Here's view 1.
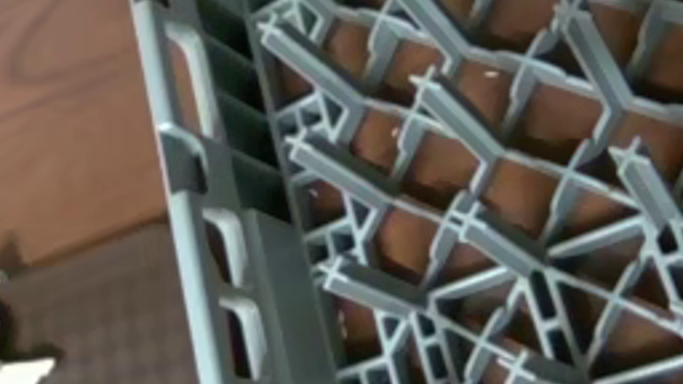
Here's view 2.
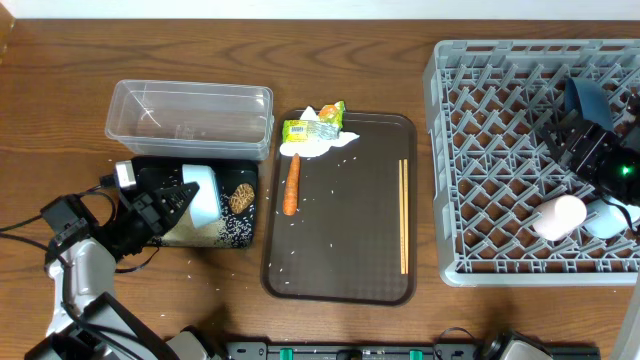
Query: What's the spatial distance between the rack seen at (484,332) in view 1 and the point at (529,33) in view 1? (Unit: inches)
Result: Approx. 5.2 inches
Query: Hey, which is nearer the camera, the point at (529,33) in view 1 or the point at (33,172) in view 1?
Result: The point at (529,33) in view 1
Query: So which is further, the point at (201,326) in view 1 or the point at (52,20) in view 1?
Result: The point at (52,20) in view 1
